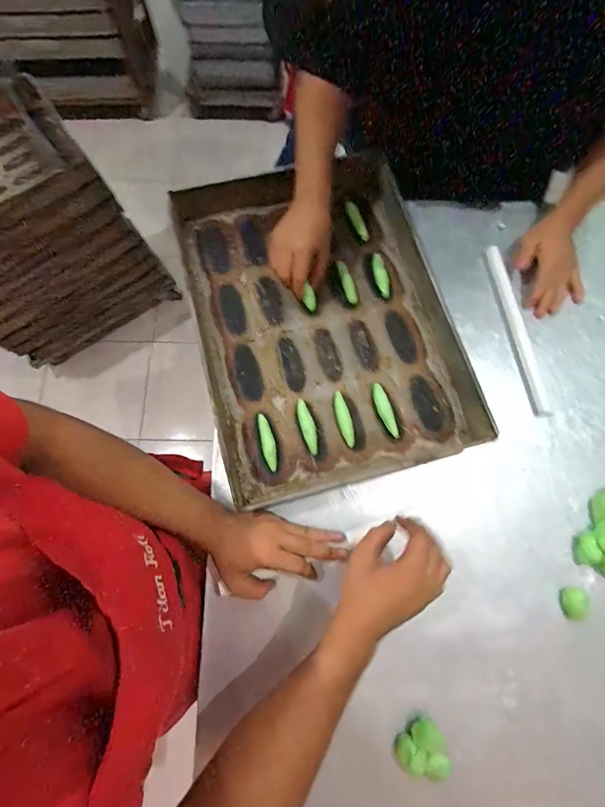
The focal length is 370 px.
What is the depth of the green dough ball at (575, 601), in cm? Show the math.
Opposite edges: (573, 586), (573, 620)
Real size ≈ 4.5 cm
Apparent size = 620 - 586 = 34 px
Distance = focal length · real size / apparent size = 370 · 4.5 / 34 = 49.0 cm
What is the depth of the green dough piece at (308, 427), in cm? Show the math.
Opposite edges: (298, 399), (317, 455)
Real size ≈ 8.8 cm
Apparent size = √((317 - 298)² + (455 - 399)²) = 59 px
Distance = focal length · real size / apparent size = 370 · 8.8 / 59 = 55.2 cm
